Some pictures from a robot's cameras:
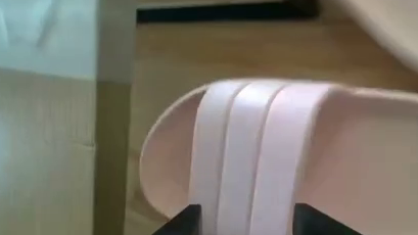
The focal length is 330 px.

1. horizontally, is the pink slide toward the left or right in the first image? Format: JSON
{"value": "right"}
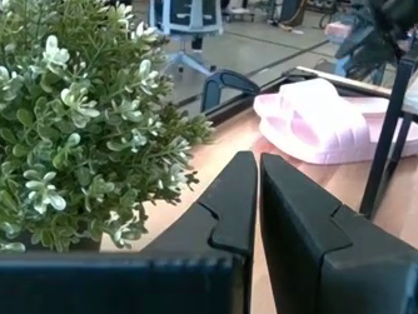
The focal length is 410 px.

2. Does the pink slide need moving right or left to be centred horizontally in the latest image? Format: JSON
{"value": "left"}
